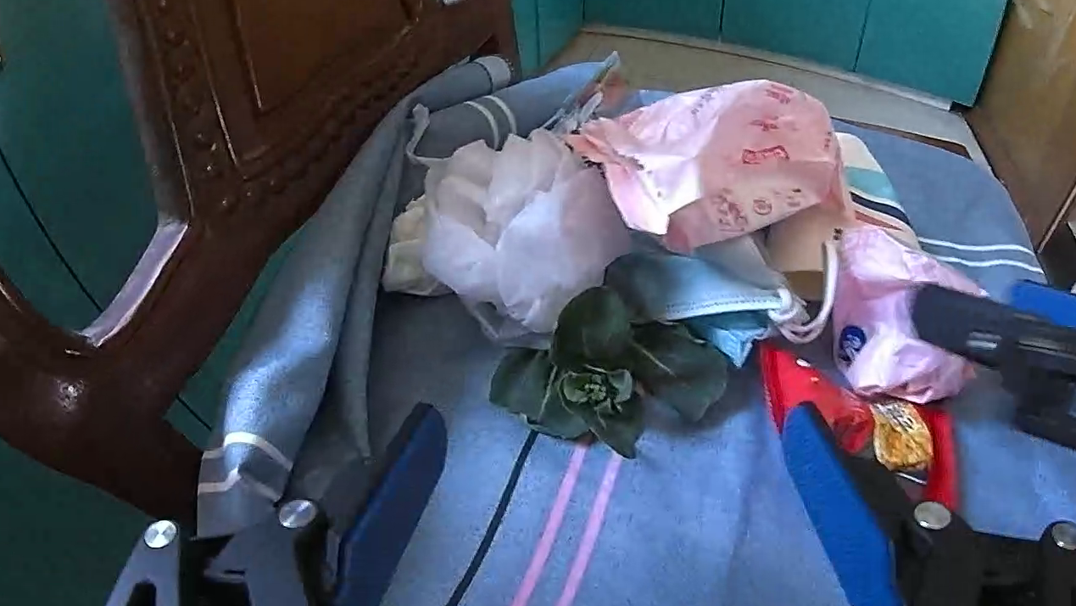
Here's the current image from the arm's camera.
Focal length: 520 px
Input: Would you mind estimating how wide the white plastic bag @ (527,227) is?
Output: about 6.6 centimeters
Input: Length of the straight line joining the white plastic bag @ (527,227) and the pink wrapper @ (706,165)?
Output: about 6.3 centimeters
